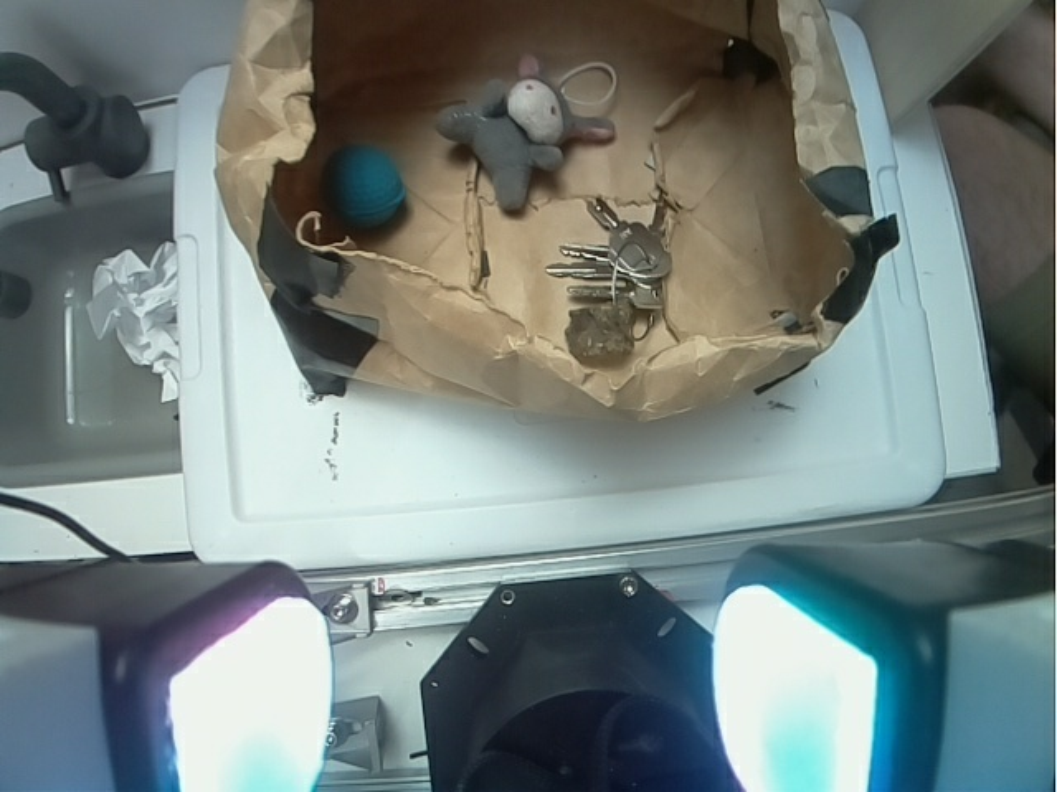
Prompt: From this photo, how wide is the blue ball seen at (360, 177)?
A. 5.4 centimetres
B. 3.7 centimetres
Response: B. 3.7 centimetres

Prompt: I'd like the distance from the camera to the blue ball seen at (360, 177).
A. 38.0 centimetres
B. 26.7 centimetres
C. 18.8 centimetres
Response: B. 26.7 centimetres

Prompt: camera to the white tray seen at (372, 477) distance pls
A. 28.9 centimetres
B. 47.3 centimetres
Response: A. 28.9 centimetres

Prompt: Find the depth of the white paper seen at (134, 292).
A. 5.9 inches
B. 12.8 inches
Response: B. 12.8 inches

